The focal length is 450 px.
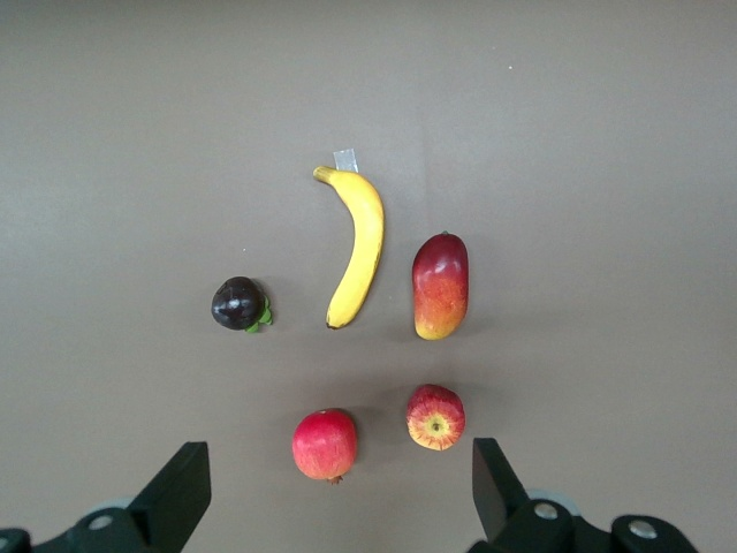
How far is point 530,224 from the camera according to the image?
520 mm

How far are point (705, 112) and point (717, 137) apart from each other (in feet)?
0.104

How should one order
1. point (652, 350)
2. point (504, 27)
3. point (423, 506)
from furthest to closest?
point (423, 506) → point (652, 350) → point (504, 27)

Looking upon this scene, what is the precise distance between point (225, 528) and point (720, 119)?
2.578 feet

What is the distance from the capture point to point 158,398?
580 mm

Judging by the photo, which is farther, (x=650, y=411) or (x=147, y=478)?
(x=147, y=478)

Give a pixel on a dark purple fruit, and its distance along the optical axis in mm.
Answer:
(240,303), 502 mm

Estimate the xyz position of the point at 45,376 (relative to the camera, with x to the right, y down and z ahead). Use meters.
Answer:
(-0.434, 0.126, 0.588)

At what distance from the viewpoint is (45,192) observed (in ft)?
1.824

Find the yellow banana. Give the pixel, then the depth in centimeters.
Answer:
(356, 249), 50.8 centimeters

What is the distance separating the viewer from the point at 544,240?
0.521 metres

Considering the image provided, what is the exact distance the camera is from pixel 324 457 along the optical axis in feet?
1.653

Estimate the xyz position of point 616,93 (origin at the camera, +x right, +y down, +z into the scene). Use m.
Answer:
(0.274, -0.210, 0.496)

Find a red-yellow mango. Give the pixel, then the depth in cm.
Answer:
[440,285], 48.1 cm

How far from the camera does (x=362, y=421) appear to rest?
1.854 feet

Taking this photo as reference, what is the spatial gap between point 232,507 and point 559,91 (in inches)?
25.96

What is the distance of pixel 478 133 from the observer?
0.511m

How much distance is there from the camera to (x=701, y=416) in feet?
1.747

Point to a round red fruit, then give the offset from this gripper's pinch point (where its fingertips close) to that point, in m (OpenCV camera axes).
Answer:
(325, 444), offset (-0.043, 0.122, 0.340)

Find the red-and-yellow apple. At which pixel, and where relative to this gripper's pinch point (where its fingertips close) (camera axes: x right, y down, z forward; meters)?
(434, 416), offset (0.080, 0.088, 0.333)

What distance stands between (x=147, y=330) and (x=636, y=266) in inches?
23.75

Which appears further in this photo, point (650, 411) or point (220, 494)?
point (220, 494)
